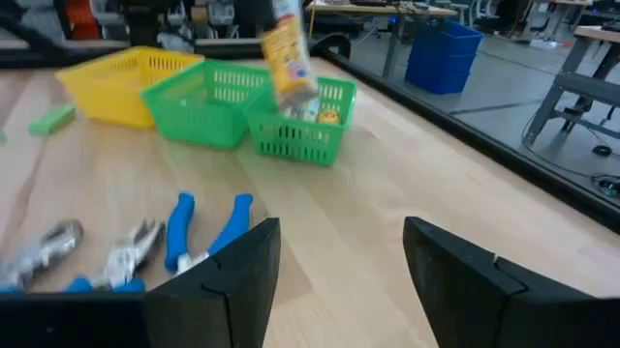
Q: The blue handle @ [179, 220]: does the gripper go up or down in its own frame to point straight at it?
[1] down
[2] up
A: 1
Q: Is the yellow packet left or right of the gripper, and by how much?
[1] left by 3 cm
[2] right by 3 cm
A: 1
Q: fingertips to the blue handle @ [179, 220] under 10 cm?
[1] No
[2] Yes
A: 1
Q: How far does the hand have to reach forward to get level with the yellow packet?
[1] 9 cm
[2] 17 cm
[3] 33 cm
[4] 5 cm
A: 2
